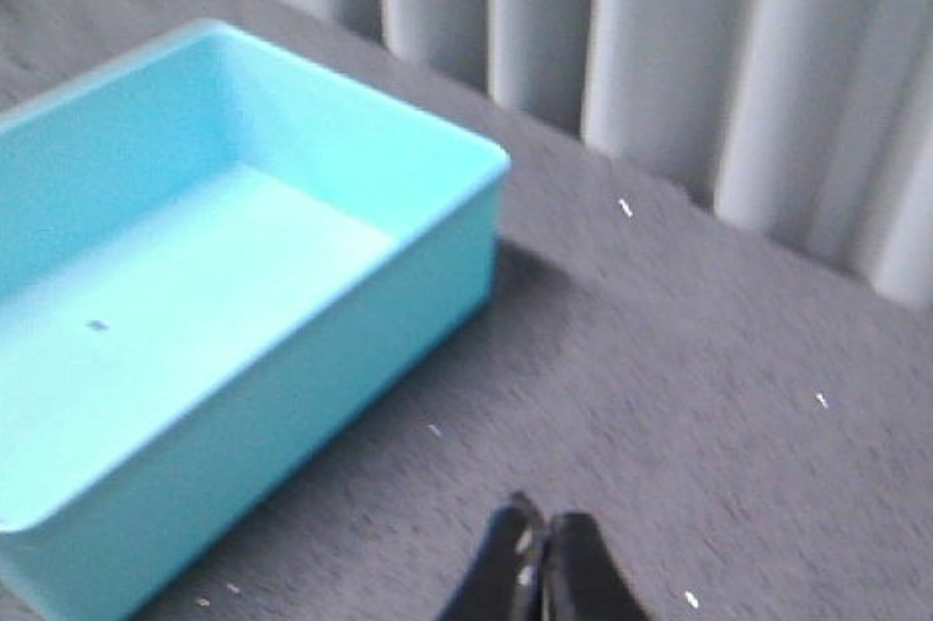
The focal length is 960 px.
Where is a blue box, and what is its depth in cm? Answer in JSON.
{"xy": [198, 250], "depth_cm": 61.7}
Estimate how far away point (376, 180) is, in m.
0.612
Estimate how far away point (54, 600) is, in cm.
39.5
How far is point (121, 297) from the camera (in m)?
0.580
